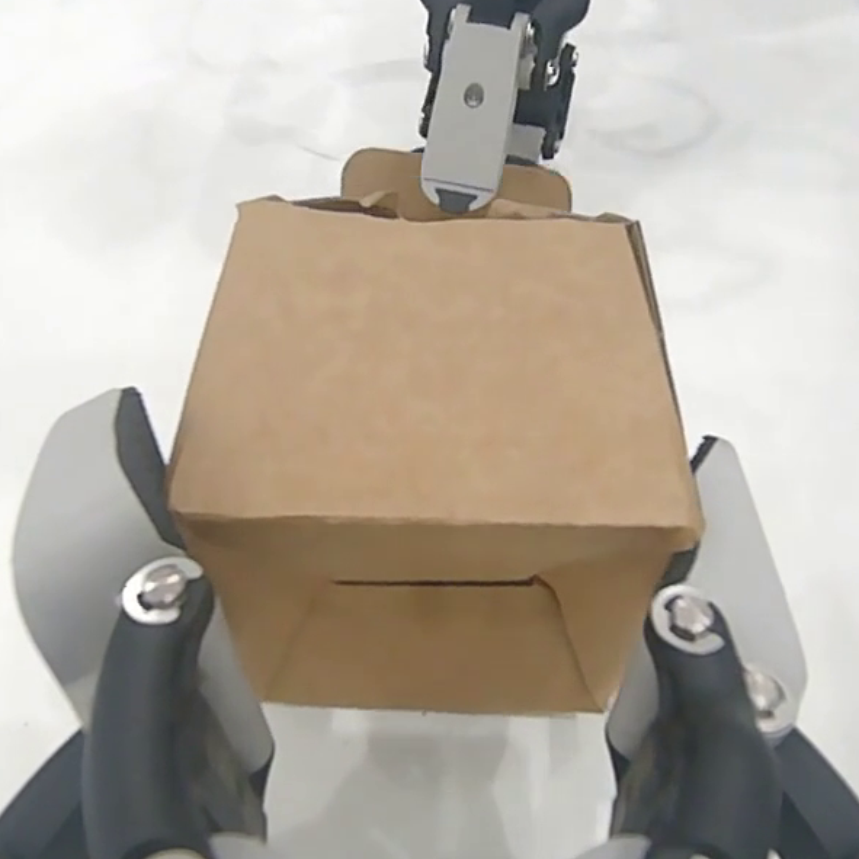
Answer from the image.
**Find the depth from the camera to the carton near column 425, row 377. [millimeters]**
Close to 116 mm.

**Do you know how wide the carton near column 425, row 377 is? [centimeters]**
My estimate is 8 cm.

